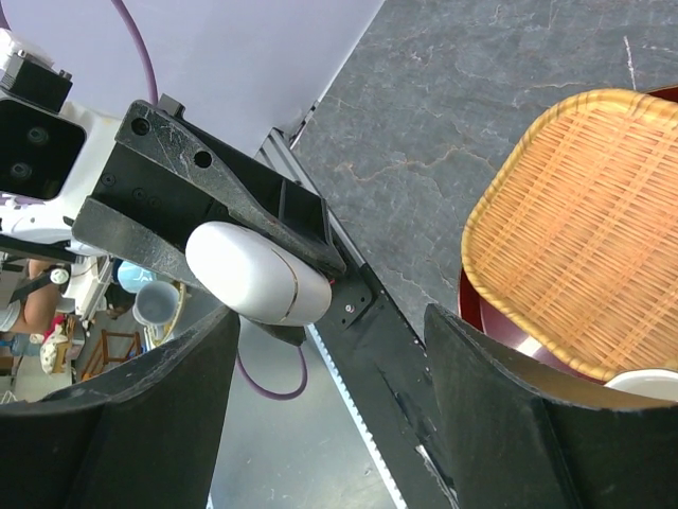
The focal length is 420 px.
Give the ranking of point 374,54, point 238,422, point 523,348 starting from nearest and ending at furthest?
point 523,348, point 374,54, point 238,422

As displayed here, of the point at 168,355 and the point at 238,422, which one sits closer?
the point at 168,355

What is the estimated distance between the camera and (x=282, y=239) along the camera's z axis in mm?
159

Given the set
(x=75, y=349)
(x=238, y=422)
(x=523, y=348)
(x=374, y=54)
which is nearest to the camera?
(x=523, y=348)

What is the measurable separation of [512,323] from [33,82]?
1.240 feet

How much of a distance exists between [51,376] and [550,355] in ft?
15.703

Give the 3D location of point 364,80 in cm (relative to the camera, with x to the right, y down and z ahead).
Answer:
(4.0, -25.3, 59.7)

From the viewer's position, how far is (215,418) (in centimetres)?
11.8

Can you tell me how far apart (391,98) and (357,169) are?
10.3 centimetres

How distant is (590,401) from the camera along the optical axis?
6.3 cm

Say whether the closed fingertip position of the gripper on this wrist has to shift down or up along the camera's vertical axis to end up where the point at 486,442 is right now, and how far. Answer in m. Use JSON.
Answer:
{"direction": "down", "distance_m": 0.020}

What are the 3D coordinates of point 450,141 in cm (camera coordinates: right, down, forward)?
(12.9, -12.9, 47.1)

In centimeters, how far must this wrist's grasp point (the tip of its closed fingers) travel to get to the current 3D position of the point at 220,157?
9.8

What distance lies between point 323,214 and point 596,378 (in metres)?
0.245

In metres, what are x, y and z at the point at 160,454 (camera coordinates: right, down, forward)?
(-0.035, 0.039, 0.081)

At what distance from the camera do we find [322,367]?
0.542 meters

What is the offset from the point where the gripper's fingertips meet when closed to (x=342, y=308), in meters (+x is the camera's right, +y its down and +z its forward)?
(0.009, 0.046, 0.379)

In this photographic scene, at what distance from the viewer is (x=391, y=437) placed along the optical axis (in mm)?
445

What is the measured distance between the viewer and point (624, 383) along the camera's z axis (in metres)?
0.220

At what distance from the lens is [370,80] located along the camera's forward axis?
59.0 centimetres

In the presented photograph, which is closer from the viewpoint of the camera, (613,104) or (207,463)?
(207,463)

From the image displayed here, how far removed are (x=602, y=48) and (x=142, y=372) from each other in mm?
453

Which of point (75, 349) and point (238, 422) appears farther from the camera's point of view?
point (75, 349)

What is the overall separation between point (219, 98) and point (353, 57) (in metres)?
0.225

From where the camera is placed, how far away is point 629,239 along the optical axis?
1.039ft

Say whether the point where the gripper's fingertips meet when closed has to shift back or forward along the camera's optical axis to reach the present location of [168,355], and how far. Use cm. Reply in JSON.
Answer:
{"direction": "back", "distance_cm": 5.3}

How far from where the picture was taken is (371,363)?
0.486 m
